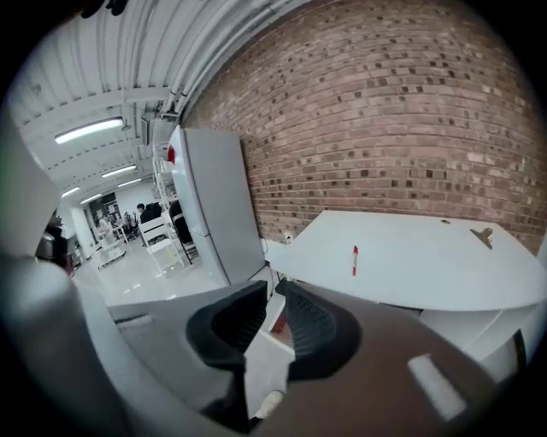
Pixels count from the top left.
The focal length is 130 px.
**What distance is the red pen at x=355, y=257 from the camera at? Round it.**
About 15 in from the camera.

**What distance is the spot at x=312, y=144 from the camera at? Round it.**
About 31 in from the camera.

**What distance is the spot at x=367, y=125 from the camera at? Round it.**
About 21 in from the camera.

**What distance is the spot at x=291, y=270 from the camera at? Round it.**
About 15 in from the camera.

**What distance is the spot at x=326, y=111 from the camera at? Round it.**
About 26 in from the camera.

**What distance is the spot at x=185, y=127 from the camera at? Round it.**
About 81 in from the camera.

